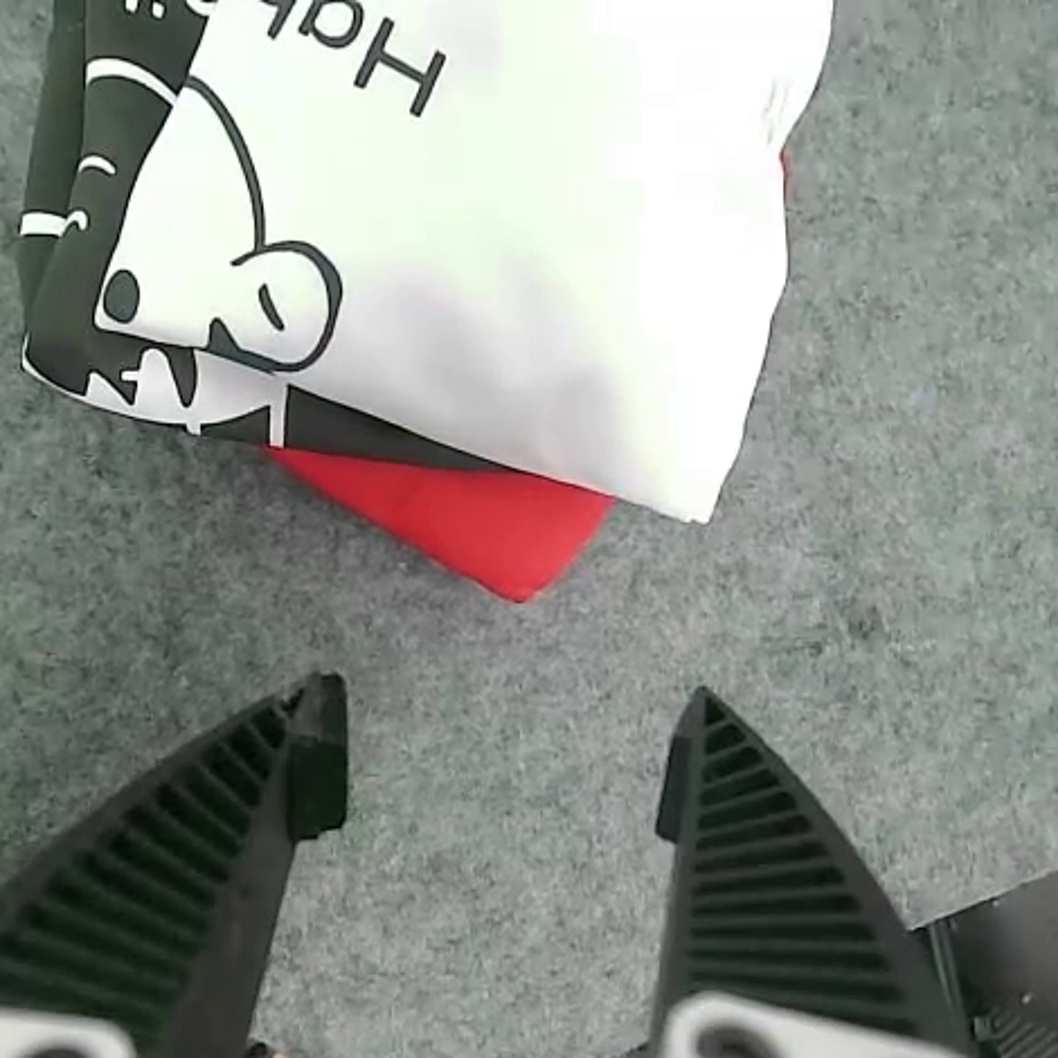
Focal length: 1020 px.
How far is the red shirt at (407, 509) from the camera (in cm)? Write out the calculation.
Actual size: about 7.1 cm
Edge pixels: (310, 485), (579, 552)
Size in pixels = sqrt((579 - 310)^2 + (552 - 485)^2) = 277 px
Depth = focal length * actual size / size in pixels = 1020 * 7.1 / 277 = 26.1 cm
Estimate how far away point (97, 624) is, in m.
0.26
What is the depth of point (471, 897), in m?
0.28
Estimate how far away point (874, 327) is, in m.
0.32
